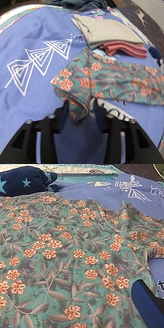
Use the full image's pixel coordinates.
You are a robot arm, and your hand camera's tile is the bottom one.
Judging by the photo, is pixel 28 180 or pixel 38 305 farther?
pixel 28 180

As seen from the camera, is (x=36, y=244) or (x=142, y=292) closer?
(x=142, y=292)

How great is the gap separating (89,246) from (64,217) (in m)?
0.10

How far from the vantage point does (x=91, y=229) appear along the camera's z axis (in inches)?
12.14

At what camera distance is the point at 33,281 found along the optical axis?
0.21m

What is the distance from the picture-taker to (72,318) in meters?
0.18

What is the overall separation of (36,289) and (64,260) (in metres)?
0.06

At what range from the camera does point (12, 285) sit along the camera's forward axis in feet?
0.64

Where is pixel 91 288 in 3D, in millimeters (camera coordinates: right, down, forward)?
(13, 54, 209)

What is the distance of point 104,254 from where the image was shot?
0.842 ft

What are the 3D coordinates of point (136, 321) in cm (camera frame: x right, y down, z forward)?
(6.5, 8.8, 17.6)

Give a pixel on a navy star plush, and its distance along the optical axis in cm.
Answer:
[5, 185], 44.2 cm

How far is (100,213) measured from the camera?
33.3 centimetres

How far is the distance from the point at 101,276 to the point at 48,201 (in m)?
0.24

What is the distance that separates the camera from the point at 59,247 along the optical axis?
26.4cm

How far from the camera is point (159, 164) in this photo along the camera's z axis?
112.5 cm

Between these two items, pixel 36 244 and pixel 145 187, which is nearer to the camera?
pixel 36 244

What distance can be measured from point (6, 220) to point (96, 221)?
0.18 metres
